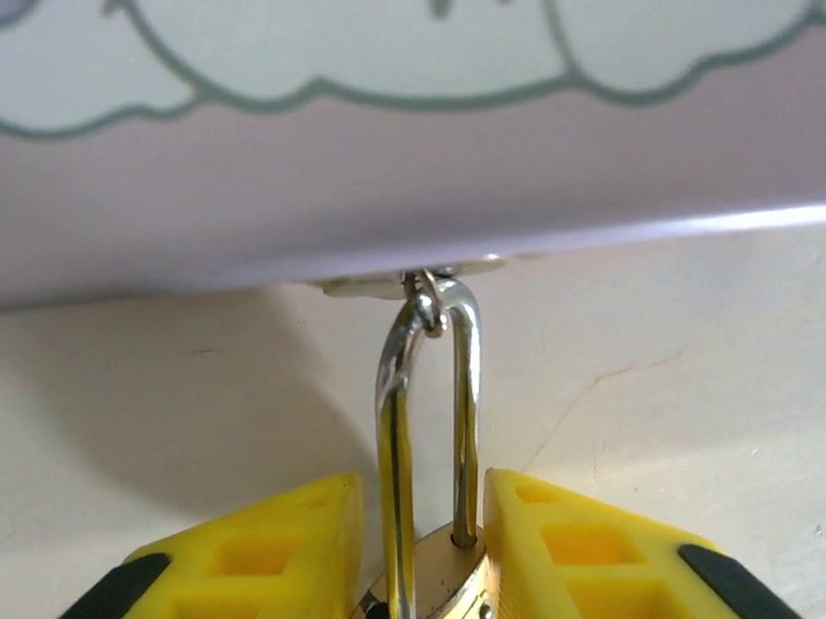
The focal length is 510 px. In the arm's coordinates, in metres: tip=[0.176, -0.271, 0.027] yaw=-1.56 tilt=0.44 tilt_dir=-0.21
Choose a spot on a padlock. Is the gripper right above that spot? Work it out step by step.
Padlock: pixel (439, 579)
Going straight down, the gripper lands at: (415, 473)
Gap right in the image ≈ 0.004 m
Gap up in the image ≈ -0.017 m
Image right, in the arm's axes = (cos(yaw), sin(yaw)) = (cos(-1.56), sin(-1.56)) = (0.011, -1.000)
Image up, in the arm's axes = (-sin(yaw), cos(yaw)) = (1.000, 0.011)
Move = gap right * image right + gap up * image up = 0.004 * (0.011, -1.000) + (-0.017) * (1.000, 0.011) = (-0.017, -0.004) m
Goal = tip + move = (0.176, -0.271) + (-0.017, -0.004) = (0.159, -0.275) m
Length of the move = sqrt((-0.017)^2 + (-0.004)^2) = 0.017 m
Lined up (within 0.02 m)? 0.017 < 0.02, so yes
